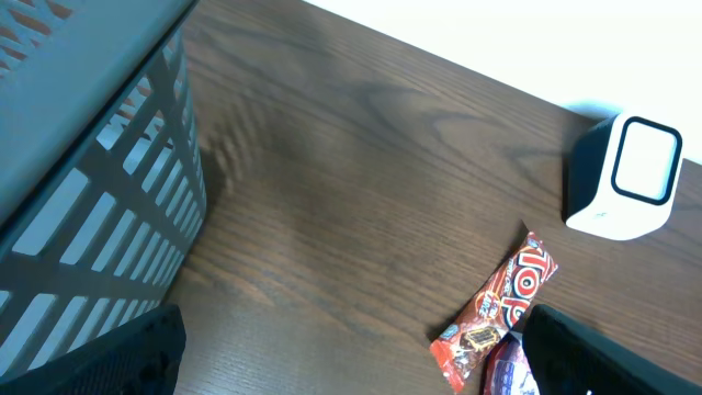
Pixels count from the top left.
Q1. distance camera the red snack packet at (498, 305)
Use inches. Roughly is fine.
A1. The camera is 14 in from the red snack packet at (498, 305).

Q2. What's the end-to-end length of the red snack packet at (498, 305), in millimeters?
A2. I make the red snack packet at (498, 305) about 162 mm.

